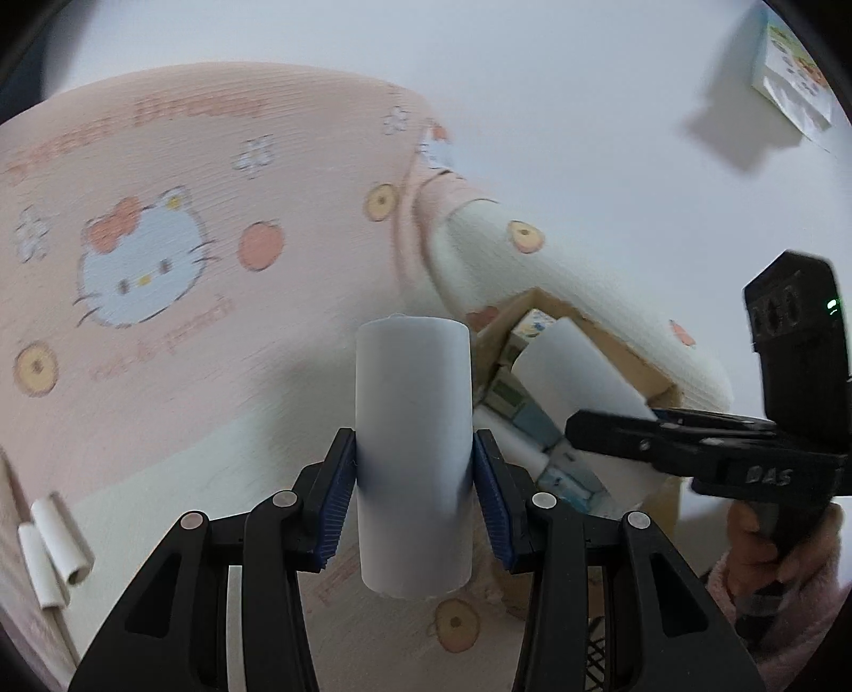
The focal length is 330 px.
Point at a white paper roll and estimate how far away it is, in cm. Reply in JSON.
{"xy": [412, 363], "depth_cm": 10.4}
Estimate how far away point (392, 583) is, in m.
0.094
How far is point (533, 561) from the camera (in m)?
0.063
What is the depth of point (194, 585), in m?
0.043
